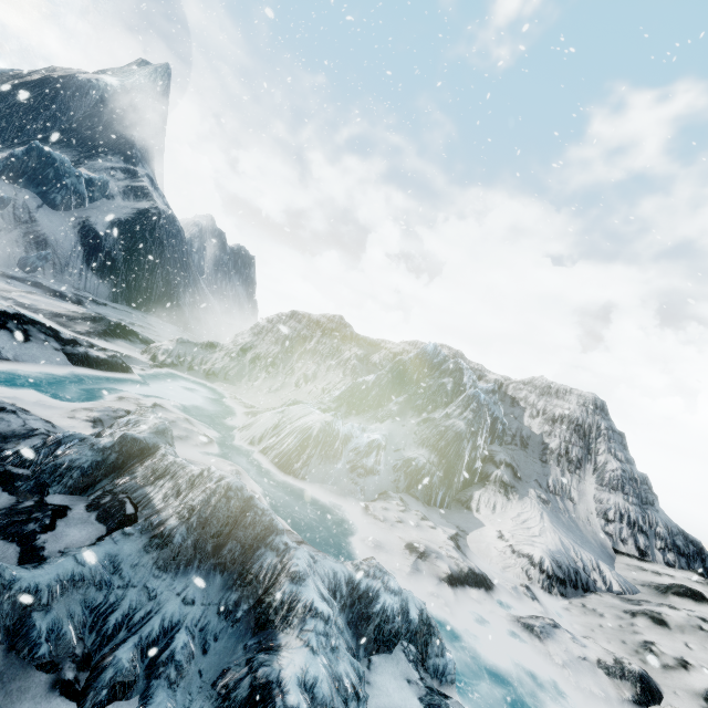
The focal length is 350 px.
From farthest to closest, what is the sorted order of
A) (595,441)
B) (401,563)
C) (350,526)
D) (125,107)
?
(125,107) > (595,441) > (350,526) > (401,563)

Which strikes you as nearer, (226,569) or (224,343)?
(226,569)

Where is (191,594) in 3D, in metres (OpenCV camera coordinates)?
(-1.41, 2.09, 3.07)

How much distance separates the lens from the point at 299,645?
116 inches

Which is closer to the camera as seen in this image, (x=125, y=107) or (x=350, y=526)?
(x=350, y=526)

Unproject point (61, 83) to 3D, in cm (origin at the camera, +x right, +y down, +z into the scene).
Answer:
(-3464, -3202, 4191)

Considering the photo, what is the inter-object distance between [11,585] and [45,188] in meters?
38.7

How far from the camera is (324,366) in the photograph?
17.3 meters

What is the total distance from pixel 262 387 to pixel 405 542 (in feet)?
34.0

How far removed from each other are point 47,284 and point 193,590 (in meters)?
24.8

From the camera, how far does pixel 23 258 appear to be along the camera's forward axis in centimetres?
2452

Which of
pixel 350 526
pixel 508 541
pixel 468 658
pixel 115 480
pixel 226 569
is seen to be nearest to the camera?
pixel 226 569

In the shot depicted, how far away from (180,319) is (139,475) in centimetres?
3340

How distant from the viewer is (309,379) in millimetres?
16453

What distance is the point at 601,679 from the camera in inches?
199

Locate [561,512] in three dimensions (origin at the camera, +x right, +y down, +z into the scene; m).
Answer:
(6.41, 4.90, 10.94)

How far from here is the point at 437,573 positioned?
6.11 meters

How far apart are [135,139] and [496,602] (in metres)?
56.8

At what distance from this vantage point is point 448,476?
10.6 m

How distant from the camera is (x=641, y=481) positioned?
1225 centimetres

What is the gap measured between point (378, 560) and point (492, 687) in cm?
216

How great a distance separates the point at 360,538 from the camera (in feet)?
21.4

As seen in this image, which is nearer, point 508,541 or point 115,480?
point 115,480
